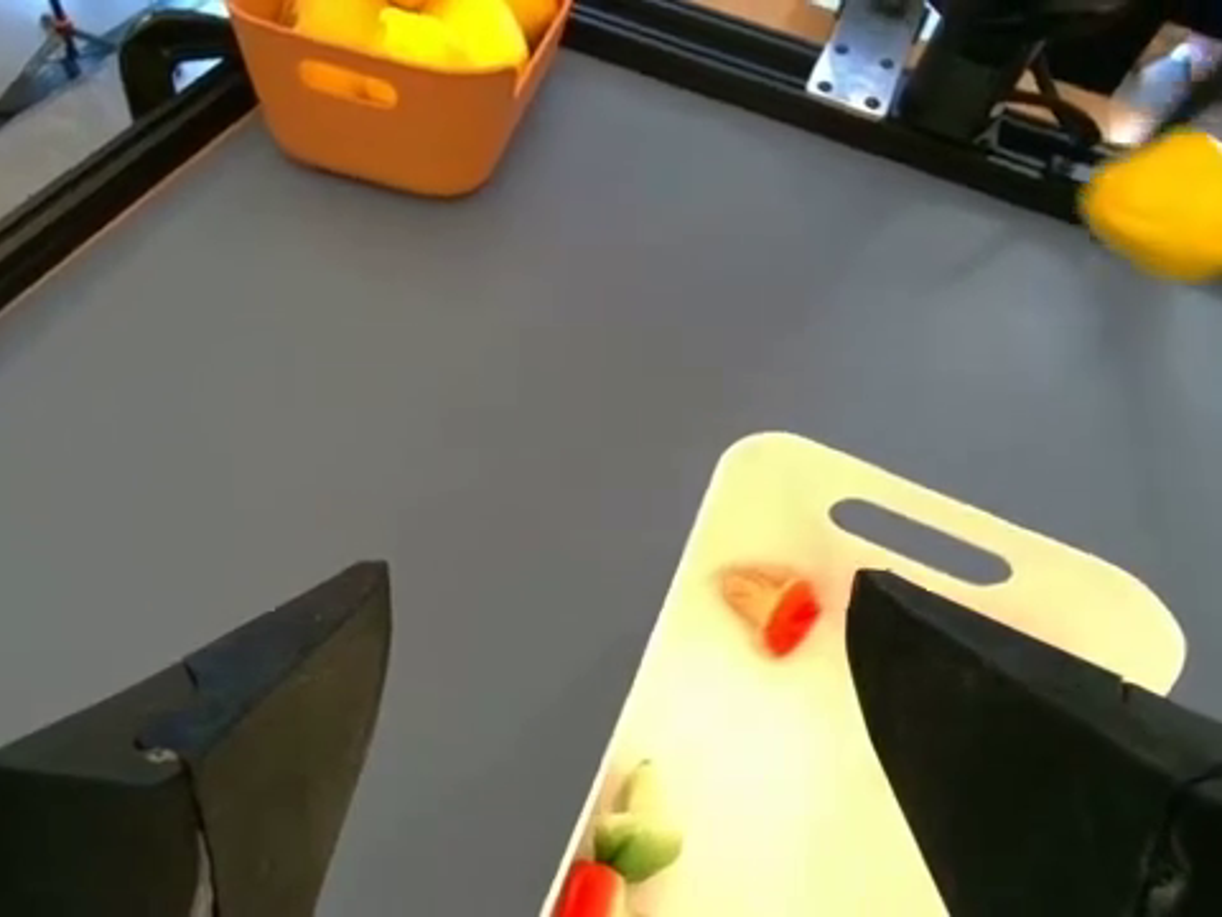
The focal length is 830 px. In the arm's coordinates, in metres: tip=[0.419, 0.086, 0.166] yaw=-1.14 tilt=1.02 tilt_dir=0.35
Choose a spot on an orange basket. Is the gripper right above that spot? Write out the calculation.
Orange basket: pixel (413, 138)
Going straight down, the gripper lands at: (488, 889)
Offset right in the picture ≈ -0.049 m
Offset up in the picture ≈ 0.317 m
Picture right, in the arm's axes = (cos(yaw), sin(yaw)) = (cos(-1.14), sin(-1.14)) = (0.418, -0.909)
Picture up, in the arm's axes = (-sin(yaw), cos(yaw)) = (0.909, 0.418)
Move = offset right × picture right + offset up × picture up = -0.049 × (0.418, -0.909) + 0.317 × (0.909, 0.418) = (0.268, 0.177) m
Goal = tip + move = (0.419, 0.086) + (0.268, 0.177) = (0.687, 0.263) m
Distance to move = √(0.268² + 0.177²) = 0.321 m
Lined up (within 0.02 m)? 0.321 ≥ 0.02, so no
